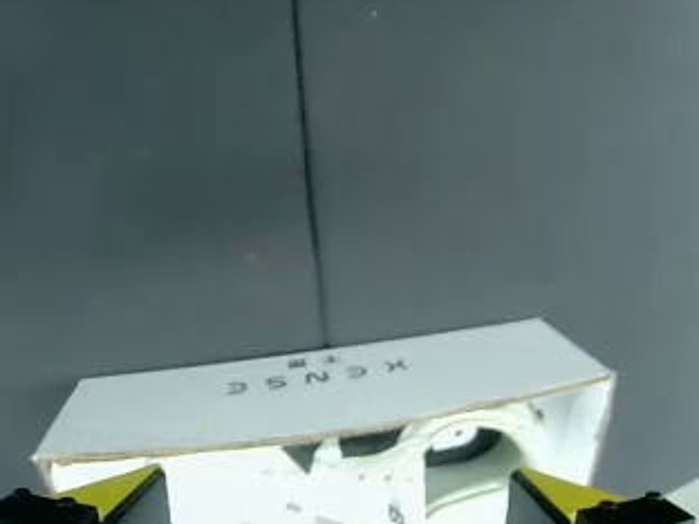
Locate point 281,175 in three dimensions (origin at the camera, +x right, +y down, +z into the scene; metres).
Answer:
(-0.045, -0.057, 0.306)

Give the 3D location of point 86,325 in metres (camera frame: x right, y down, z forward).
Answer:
(-0.193, 0.044, 0.307)

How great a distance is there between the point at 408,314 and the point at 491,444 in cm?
11.7

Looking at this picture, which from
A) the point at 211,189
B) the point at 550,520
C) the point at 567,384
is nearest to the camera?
the point at 550,520

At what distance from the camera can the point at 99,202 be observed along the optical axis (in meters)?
0.289

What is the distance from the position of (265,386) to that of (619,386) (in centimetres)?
34.4

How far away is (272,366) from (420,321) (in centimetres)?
11.4

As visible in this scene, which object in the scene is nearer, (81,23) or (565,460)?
(81,23)

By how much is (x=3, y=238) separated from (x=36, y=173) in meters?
0.057

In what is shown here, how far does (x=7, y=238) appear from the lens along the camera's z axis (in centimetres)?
28.1

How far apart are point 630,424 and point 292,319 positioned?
38.0cm

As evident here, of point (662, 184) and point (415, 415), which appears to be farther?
point (662, 184)

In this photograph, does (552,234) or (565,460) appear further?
(552,234)

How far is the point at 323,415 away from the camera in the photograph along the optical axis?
263 millimetres

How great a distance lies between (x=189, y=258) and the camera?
310 mm

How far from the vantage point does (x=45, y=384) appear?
1.023 ft

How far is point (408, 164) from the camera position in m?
0.318

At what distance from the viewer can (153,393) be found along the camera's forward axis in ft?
0.977

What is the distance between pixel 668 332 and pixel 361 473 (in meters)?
0.353

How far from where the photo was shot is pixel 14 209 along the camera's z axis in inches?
10.91

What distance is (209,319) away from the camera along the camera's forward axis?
12.70 inches

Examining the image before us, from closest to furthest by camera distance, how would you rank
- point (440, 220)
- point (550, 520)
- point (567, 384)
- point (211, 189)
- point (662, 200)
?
1. point (550, 520)
2. point (567, 384)
3. point (211, 189)
4. point (440, 220)
5. point (662, 200)

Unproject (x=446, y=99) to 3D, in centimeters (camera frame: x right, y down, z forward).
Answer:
(6.7, -11.4, 31.1)
